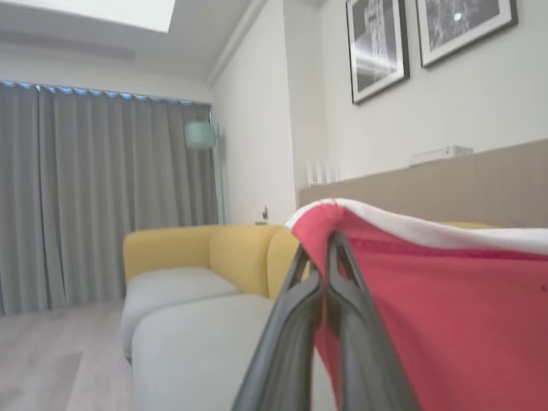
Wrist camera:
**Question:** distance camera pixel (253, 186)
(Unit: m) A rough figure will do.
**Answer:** 2.59 meters

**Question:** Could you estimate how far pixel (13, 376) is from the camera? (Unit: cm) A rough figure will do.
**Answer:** 166 centimeters

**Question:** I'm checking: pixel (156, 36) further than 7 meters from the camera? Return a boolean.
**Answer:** false

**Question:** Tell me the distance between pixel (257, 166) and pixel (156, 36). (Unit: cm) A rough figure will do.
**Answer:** 161 centimeters

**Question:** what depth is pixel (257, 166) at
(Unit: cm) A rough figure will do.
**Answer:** 249 centimeters

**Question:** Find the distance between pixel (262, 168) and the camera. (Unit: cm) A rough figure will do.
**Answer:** 239 centimeters

